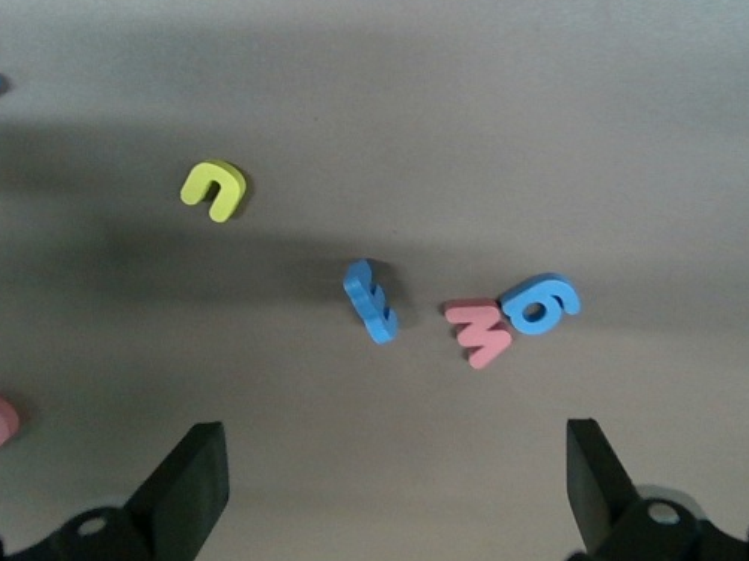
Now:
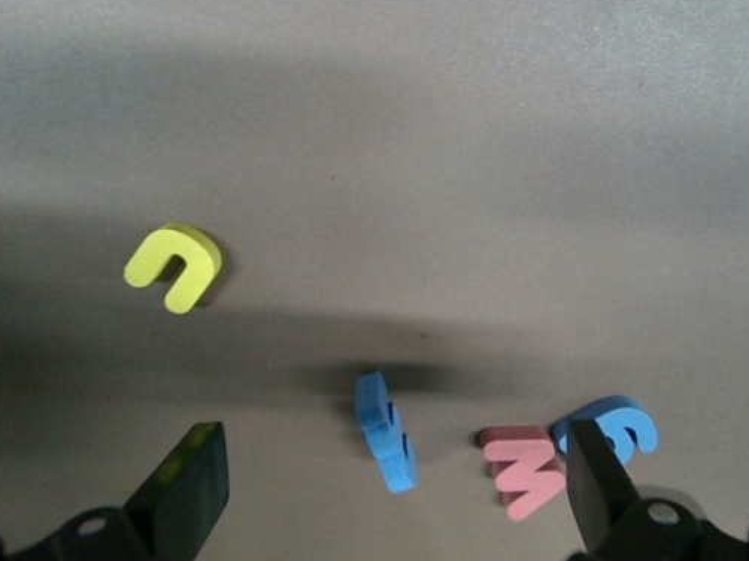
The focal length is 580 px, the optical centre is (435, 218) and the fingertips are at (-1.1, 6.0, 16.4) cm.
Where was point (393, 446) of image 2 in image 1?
[377, 316]
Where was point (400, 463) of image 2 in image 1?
[384, 329]
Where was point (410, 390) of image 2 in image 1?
[390, 273]
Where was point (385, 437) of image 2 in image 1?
[371, 309]
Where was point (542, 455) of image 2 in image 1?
[491, 318]
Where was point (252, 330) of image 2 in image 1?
[272, 233]
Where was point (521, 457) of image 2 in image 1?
[475, 319]
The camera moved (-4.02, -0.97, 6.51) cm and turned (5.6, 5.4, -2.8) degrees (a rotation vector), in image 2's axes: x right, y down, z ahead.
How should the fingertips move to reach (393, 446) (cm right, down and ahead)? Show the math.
In image 1: (377, 316)
Lens distortion: small
Corrected for the turn = (377, 316) rotated by (-5.6, -5.4, 2.8) degrees = (313, 373)
Parallax in x = 313 - 393 = -80 px
Pixels from centre = 313 - 435 = -122 px
Depth = (focal length × move right - pixels from centre × move ahead) / parallax = (580 × (-4.02) - (-122) × 6.51) / (-80) = (-2331.6 - (-794.22)) / (-80) = -1537.38 / (-80) = 19.2 cm
Right of the camera = (x - centre x) × depth / focal length = (393 - 435) × 19.2 / 580 = -1.4 cm
Down from the camera = (y - centre y) × depth / focal length = (446 - 218) × 19.2 / 580 = 7.5 cm
Offset = (right, down, depth) - fingertips = (-1.4, 7.5, 19.2) - (-1.1, 6.0, 16.4) = (-0.3, 1.5, 2.8) cm
Would closing now pinch that exact spot? no
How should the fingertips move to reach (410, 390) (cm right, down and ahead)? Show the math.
In image 1: (390, 273)
Lens distortion: small
Corrected for the turn = (390, 273) rotated by (-5.6, -5.4, 2.8) degrees = (329, 328)
Parallax in x = 329 - 410 = -81 px
Pixels from centre = 329 - 435 = -106 px
Depth = (focal length × move right - pixels from centre × move ahead) / parallax = (580 × (-4.02) - (-106) × 6.51) / (-81) = (-2331.6 - (-690.06)) / (-81) = -1641.54 / (-81) = 20.3 cm
Right of the camera = (x - centre x) × depth / focal length = (410 - 435) × 20.3 / 580 = -0.9 cm
Down from the camera = (y - centre y) × depth / focal length = (390 - 218) × 20.3 / 580 = 6.0 cm
Offset = (right, down, depth) - fingertips = (-0.9, 6.0, 20.3) - (-1.1, 6.0, 16.4) = (0.2, 0.0, 3.9) cm
Would closing now pinch that exact spot? no
